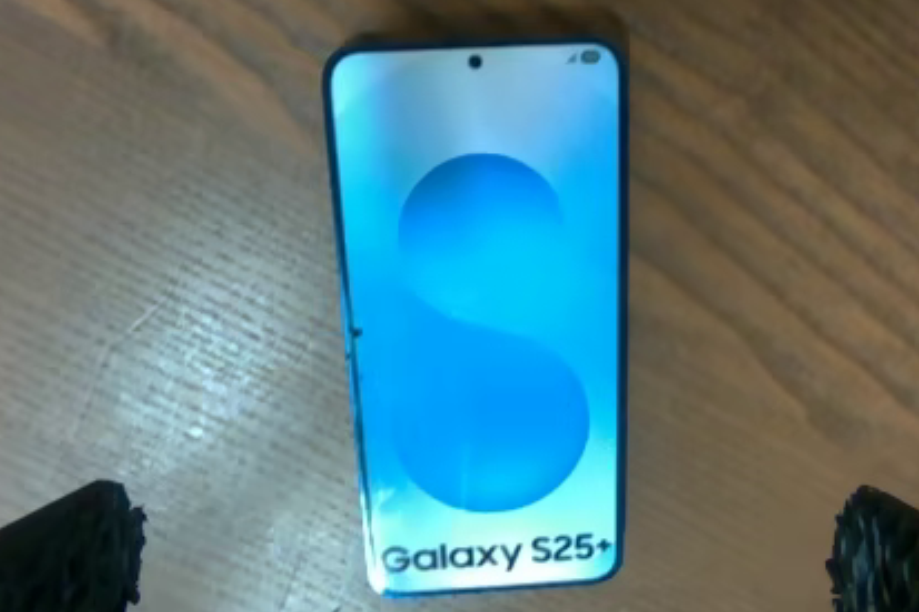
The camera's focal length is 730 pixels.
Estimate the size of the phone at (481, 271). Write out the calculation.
True span ≈ 15.6 cm
Edge pixels: (474, 43), (491, 588)
Span in pixels = √((491 - 474)² + (588 - 43)²) = 545 px
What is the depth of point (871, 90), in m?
0.198
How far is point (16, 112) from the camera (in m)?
0.182
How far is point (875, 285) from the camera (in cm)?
21.2
